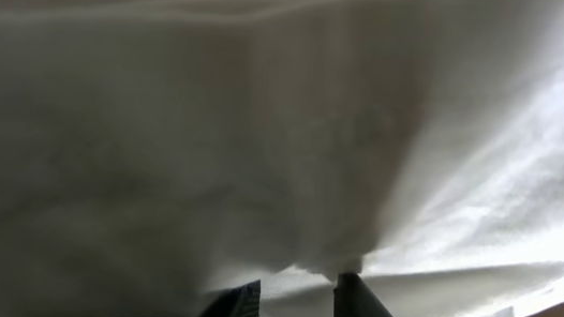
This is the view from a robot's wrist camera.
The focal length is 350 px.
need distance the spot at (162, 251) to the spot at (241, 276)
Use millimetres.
25 millimetres.
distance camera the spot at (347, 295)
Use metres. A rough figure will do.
0.08 metres.
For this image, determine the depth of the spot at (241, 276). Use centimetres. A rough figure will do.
10 centimetres.
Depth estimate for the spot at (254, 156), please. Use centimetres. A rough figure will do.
8 centimetres.
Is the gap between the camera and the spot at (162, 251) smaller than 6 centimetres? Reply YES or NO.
NO.
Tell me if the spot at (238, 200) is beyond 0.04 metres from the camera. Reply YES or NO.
YES.
